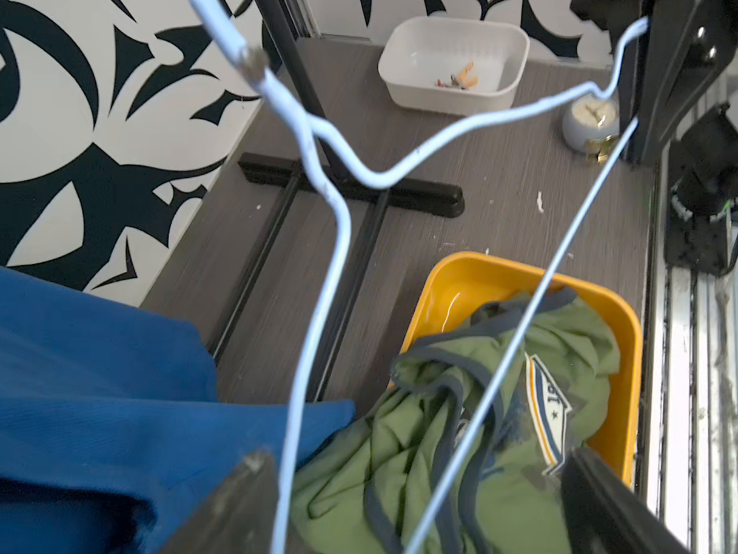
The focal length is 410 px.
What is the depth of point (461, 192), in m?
0.599
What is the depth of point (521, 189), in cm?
62.8
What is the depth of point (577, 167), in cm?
63.3
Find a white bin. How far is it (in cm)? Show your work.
Location: (448, 99)
Edges: (380, 57), (522, 74)
Apparent span = √((522 − 380)² + (74 − 57)²) = 143 px
Actual span ≈ 24.9 cm
Distance = focal length × actual span / apparent span = 410 × 24.9 / 143 = 71.4 cm
